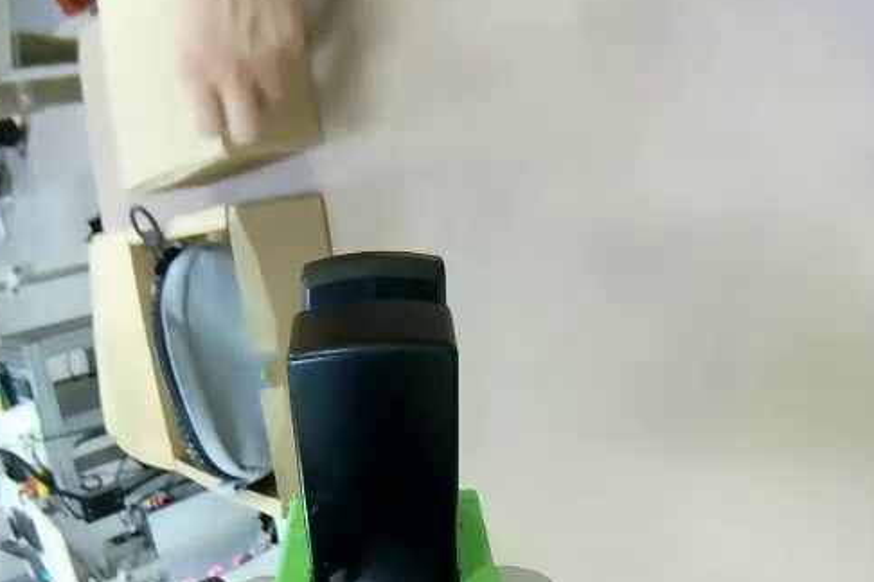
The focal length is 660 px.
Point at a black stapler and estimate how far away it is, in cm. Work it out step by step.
Pixel: (376, 453)
Endpoints: (304, 508), (455, 507)
Span in pixels = sqrt((455 - 304)^2 + (508 - 507)^2) = 151 px
True span: about 2.6 cm
Distance = focal length * true span / span in pixels = 660 * 2.6 / 151 = 11.4 cm
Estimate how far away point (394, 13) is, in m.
0.391
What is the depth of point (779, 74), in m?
0.234
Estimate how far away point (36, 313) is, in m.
3.634
